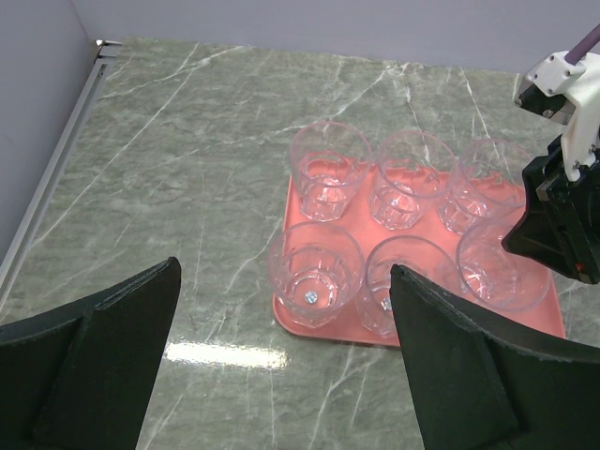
Between point (324, 253) and point (503, 176), which is further from where the shot was taken?
Answer:
point (503, 176)
what is distance of point (100, 277) to the camera
[mm] Digits only.
Answer:
394
point (194, 271) or point (178, 19) nearer to camera
Answer:
point (194, 271)
Please tell me the depth of point (494, 163) as seen from the camera. [mm] Digits only.
Answer:
492
So how far is point (499, 385) from point (100, 277)? [mm] Digits only.
Answer:
413
What is the distance between the camera and point (499, 385)? [mm] Digits only.
Answer:
68
If I drew a straight line from point (194, 271) to point (324, 253), how long would it be? [mm] Digits only.
Answer:
146
